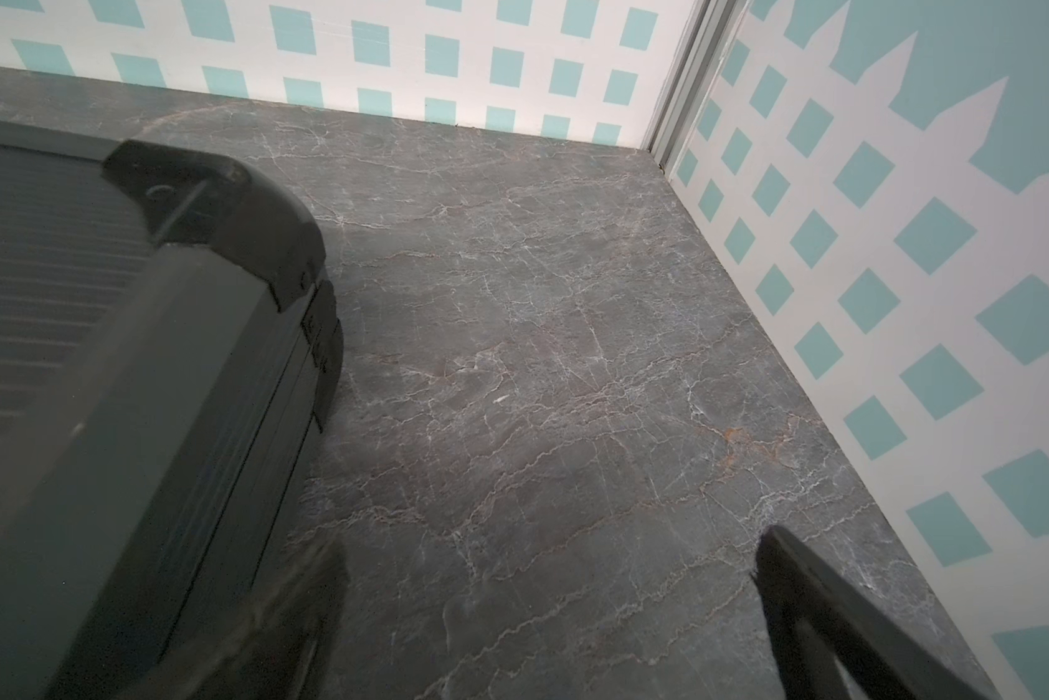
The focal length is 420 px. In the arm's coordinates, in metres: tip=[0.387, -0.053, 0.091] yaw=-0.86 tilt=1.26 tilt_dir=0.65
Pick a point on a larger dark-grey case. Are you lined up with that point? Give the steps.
Larger dark-grey case: at (54, 354)
Going straight down, the gripper lands at: (502, 647)
Offset right in the image ≈ -0.107 m
Offset up in the image ≈ 0.025 m
Image right, in the arm's axes = (cos(yaw), sin(yaw)) = (cos(-0.86), sin(-0.86)) = (0.652, -0.758)
Image up, in the arm's axes = (-sin(yaw), cos(yaw)) = (0.758, 0.652)
Move = offset right × image right + offset up × image up = -0.107 × (0.652, -0.758) + 0.025 × (0.758, 0.652) = (-0.051, 0.097) m
New position = tip + move = (0.387, -0.053) + (-0.051, 0.097) = (0.336, 0.044) m
Distance to move = √((-0.051)² + 0.097²) = 0.110 m
Lined up (within 0.02 m)? 0.110 ≥ 0.02, so no
